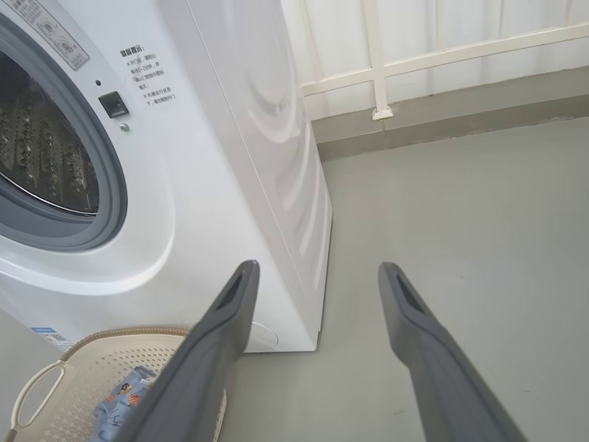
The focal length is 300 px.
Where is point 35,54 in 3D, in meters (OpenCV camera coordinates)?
(-0.240, -0.155, 0.281)

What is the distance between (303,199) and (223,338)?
470 millimetres

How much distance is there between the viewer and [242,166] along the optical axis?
1.097ft

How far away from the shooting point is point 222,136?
0.30 metres

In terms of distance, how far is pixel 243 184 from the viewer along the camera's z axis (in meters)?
0.33

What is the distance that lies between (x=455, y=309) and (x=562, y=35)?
0.93 metres

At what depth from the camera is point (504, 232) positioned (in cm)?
61.0

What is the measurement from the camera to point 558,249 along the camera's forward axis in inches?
21.22

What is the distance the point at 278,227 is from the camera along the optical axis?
0.41 m

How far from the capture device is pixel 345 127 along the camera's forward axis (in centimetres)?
109.3

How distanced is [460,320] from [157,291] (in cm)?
48.6

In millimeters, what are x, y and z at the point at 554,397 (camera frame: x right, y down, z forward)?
(344, 233, 373)

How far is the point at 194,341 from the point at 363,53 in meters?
1.14

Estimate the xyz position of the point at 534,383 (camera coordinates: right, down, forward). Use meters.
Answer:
(0.331, 0.224, 0.394)

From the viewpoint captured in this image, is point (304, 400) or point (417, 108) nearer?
point (304, 400)

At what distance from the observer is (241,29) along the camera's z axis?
0.35 m

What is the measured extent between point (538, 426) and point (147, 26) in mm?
603

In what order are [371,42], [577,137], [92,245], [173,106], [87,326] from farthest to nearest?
[371,42]
[577,137]
[87,326]
[92,245]
[173,106]

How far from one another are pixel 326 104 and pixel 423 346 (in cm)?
119.3

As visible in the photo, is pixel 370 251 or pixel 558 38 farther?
pixel 558 38

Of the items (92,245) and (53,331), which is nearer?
(92,245)

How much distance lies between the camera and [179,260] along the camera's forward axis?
40.9cm

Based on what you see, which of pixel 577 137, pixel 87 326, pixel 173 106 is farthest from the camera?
pixel 577 137
